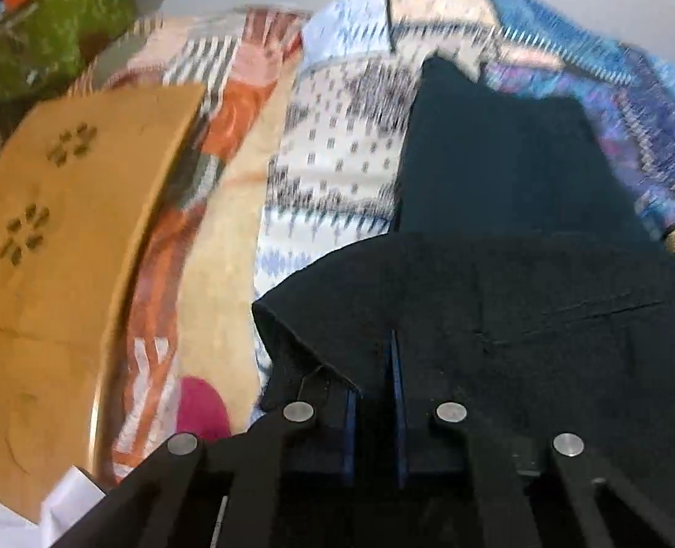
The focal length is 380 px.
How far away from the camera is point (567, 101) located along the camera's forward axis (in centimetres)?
31.2

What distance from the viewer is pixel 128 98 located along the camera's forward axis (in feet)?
1.35

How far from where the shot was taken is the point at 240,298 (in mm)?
243

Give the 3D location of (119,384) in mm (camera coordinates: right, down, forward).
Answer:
(-188, 97, 276)

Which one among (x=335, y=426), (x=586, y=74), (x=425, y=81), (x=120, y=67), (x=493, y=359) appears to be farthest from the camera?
(x=120, y=67)

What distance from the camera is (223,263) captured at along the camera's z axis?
0.26 metres

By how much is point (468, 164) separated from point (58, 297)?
0.37 m

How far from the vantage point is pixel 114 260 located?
0.959 ft

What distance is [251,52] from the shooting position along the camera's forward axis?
558 millimetres

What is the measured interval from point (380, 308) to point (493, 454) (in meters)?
0.08

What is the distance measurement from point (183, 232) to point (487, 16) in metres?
0.43

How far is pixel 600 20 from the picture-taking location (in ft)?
2.99

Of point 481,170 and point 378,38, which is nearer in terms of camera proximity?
point 481,170

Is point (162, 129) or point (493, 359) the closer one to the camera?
point (493, 359)

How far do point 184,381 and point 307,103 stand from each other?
28.5cm

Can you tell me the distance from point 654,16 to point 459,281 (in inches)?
65.49

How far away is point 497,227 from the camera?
254 mm

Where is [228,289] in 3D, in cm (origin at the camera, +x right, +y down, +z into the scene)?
(-7.3, 1.1, 24.8)

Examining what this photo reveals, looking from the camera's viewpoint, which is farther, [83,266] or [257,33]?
[257,33]

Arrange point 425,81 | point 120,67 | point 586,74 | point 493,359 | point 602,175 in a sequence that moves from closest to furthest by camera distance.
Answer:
point 493,359 < point 602,175 < point 425,81 < point 586,74 < point 120,67

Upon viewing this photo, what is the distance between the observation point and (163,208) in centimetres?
37.4

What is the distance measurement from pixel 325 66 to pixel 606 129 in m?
0.34

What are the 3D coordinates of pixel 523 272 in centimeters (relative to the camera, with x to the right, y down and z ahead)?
(7.7, 0.0, 14.4)
